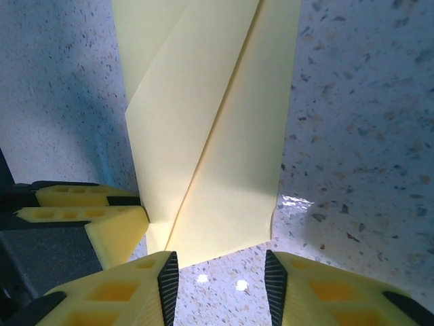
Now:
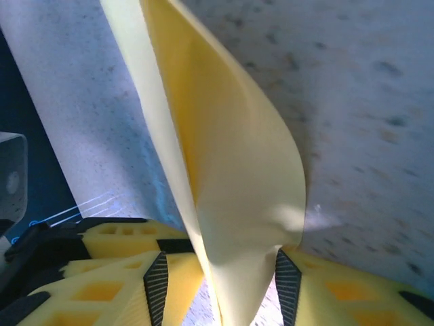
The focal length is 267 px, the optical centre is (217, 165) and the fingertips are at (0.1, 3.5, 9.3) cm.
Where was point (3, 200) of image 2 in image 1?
out of view
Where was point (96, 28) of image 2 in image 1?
[57, 9]
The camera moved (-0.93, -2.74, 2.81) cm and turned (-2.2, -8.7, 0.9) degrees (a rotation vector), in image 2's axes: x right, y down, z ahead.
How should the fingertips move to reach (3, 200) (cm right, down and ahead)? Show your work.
In image 1: out of view, so can't triangulate
Depth by eye ≈ 11.6 cm
Right of the camera ≈ -9.5 cm
Down from the camera ≈ 1.5 cm
Offset = (right, down, depth) − fingertips = (-9.5, 1.5, 11.6) − (0.1, 3.5, 9.3) = (-9.6, -2.0, 2.3) cm
Would closing now pinch that exact spot? no
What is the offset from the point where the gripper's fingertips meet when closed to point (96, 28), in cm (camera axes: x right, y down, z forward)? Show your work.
In image 1: (57, 9)
Lens distortion: too large to triangulate
Depth by eye ≈ 15.1 cm
Right of the camera ≈ -7.0 cm
Down from the camera ≈ -7.9 cm
Offset = (right, down, depth) − fingertips = (-7.0, -7.9, 15.1) − (0.1, 3.5, 9.3) = (-7.1, -11.4, 5.8) cm
Would closing now pinch that exact spot? no
